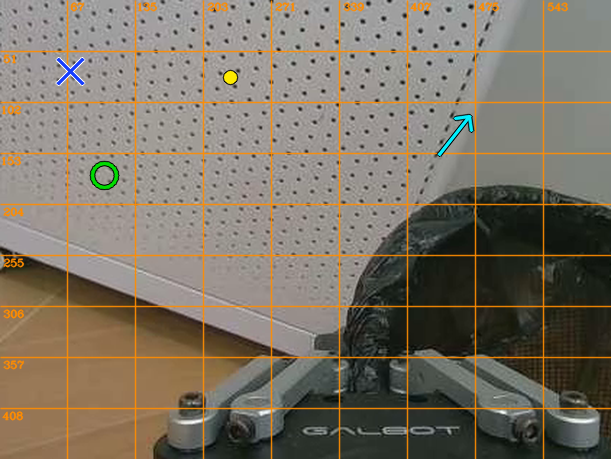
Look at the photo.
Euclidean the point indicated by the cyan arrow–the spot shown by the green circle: 15.6 inches
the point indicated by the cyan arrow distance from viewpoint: 21.2 inches
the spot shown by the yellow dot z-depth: 21.7 inches
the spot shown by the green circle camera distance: 25.2 inches
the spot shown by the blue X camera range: 23.3 inches
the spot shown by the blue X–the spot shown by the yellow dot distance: 6.9 inches
